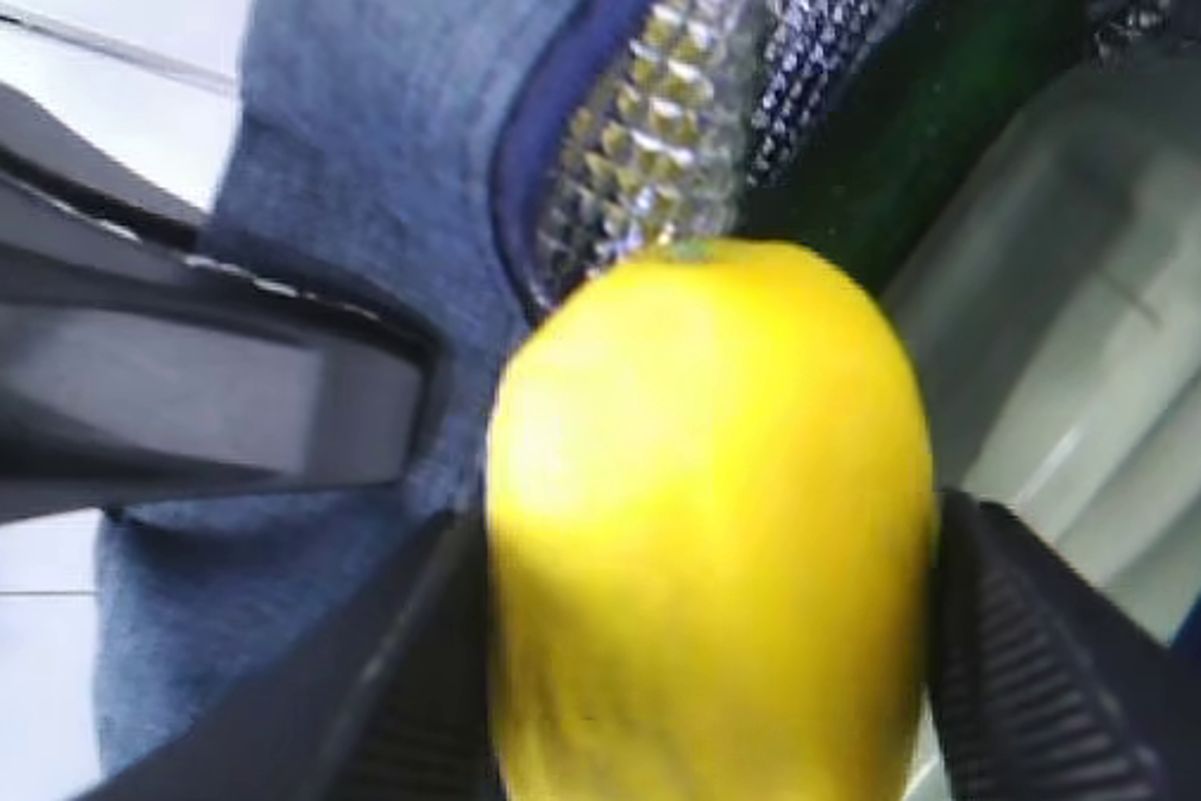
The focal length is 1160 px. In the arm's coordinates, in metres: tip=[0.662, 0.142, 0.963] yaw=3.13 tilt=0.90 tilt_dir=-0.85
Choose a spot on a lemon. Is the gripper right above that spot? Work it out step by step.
Lemon: at (709, 578)
Going straight down, the gripper lands at: (707, 579)
Error right in the image ≈ 0.014 m
Error up in the image ≈ 0.000 m
Image right, in the arm's axes = (cos(yaw), sin(yaw)) = (cos(3.13), sin(3.13)) = (-1.000, 0.012)
Image up, in the arm's axes = (-sin(yaw), cos(yaw)) = (-0.012, -1.000)
Move = error right * image right + error up * image up = 0.014 * (-1.000, 0.012) + 0.000 * (-0.012, -1.000) = (-0.014, 0.000) m
New position = tip + move = (0.662, 0.142) + (-0.014, 0.000) = (0.648, 0.142) m
Distance to move = sqrt((-0.014)^2 + 0.000^2) = 0.014 m
Lined up (within 0.02 m)? 0.014 < 0.02, so yes
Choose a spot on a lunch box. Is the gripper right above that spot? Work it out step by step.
Lunch box: at (1118, 381)
Going straight down, the gripper lands at: (707, 579)
Error right in the image ≈ 0.021 m
Error up in the image ≈ 0.026 m
Image right, in the arm's axes = (cos(yaw), sin(yaw)) = (cos(3.13), sin(3.13)) = (-1.000, 0.012)
Image up, in the arm's axes = (-sin(yaw), cos(yaw)) = (-0.012, -1.000)
Move = error right * image right + error up * image up = 0.021 * (-1.000, 0.012) + 0.026 * (-0.012, -1.000) = (-0.021, -0.026) m
New position = tip + move = (0.662, 0.142) + (-0.021, -0.026) = (0.641, 0.116) m
Distance to move = sqrt((-0.021)^2 + (-0.026)^2) = 0.033 m
Lined up (within 0.02 m)? 0.033 >= 0.02, so no
